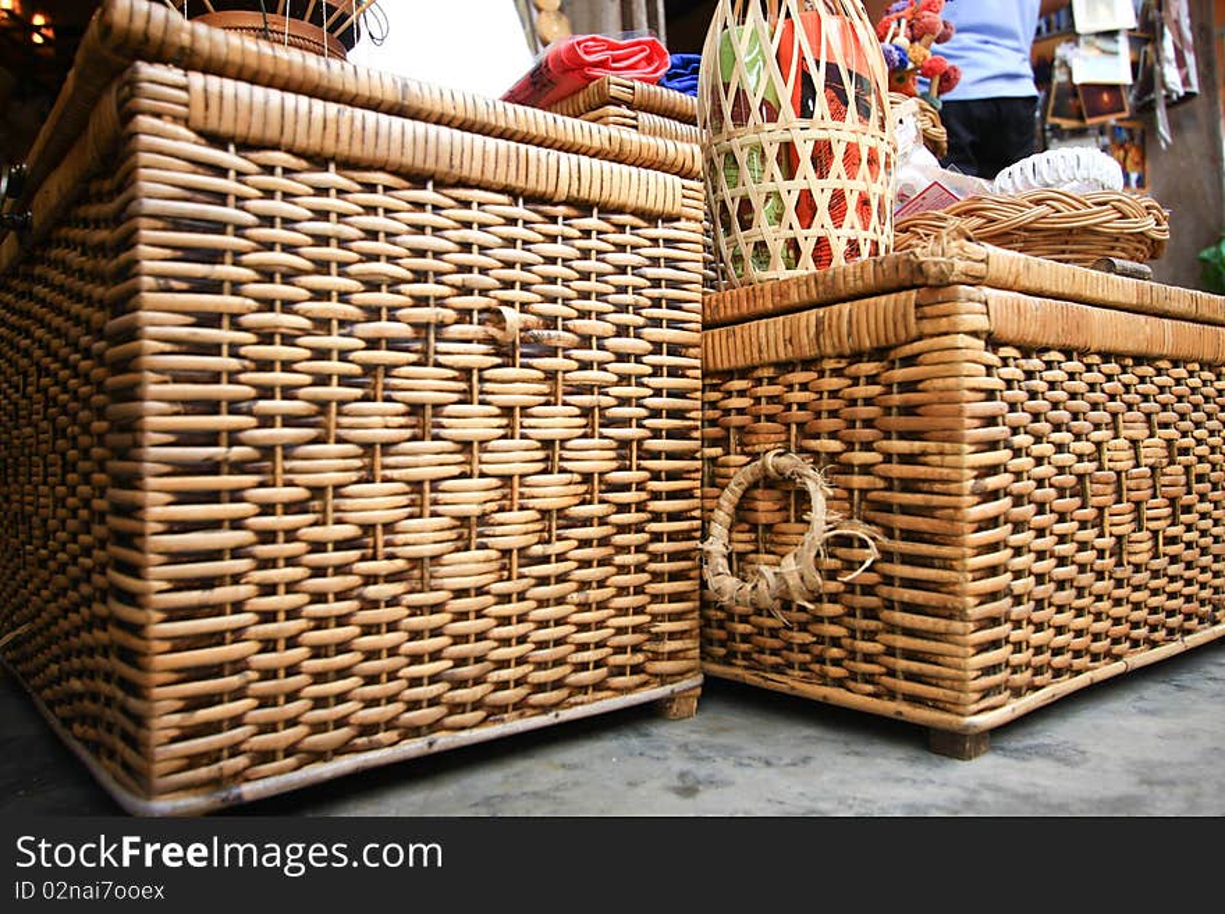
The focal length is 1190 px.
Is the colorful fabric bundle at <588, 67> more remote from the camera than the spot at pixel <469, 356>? Yep
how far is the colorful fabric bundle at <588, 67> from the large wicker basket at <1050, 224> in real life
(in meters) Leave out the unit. 0.60
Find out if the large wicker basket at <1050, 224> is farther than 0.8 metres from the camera Yep
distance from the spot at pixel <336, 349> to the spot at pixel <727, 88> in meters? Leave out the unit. 0.66
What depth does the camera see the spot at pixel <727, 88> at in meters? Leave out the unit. 1.48
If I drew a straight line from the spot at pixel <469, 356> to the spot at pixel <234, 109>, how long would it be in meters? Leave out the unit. 0.31
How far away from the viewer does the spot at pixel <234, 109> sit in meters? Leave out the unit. 1.05
